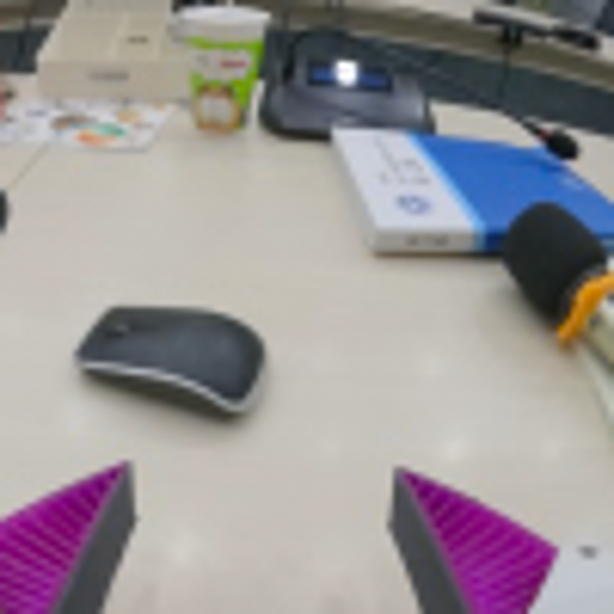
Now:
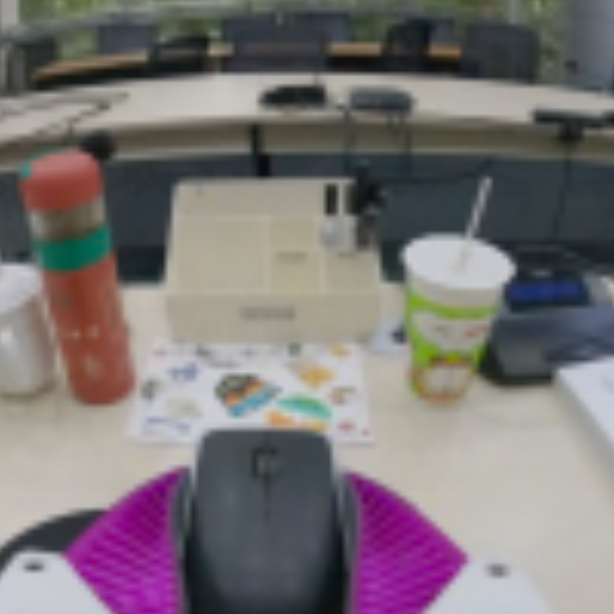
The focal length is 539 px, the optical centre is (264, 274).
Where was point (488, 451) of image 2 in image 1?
[238, 166]
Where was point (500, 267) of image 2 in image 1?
[258, 18]
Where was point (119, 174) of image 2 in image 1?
hidden
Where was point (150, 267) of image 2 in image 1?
hidden
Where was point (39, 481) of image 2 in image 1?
out of view
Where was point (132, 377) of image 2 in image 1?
out of view
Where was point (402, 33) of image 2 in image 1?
out of view
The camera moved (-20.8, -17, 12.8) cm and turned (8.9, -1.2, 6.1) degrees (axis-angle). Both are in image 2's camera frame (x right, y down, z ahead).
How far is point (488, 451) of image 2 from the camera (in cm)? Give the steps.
Match in image 1: (238, 166)
Lens distortion: too large to triangulate
Depth by eye: about 40.6 cm
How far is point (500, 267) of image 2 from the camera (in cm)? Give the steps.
Match in image 1: (258, 18)
Lens distortion: too large to triangulate
Depth by eye: about 40.6 cm
